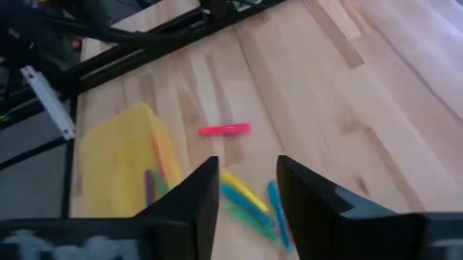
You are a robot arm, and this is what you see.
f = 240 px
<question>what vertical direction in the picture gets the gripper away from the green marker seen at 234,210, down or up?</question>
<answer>up</answer>
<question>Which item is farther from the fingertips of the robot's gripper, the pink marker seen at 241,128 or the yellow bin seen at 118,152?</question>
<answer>yellow bin</answer>
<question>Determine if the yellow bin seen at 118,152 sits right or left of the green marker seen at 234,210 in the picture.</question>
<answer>left</answer>
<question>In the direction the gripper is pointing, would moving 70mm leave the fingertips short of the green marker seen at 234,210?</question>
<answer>yes</answer>
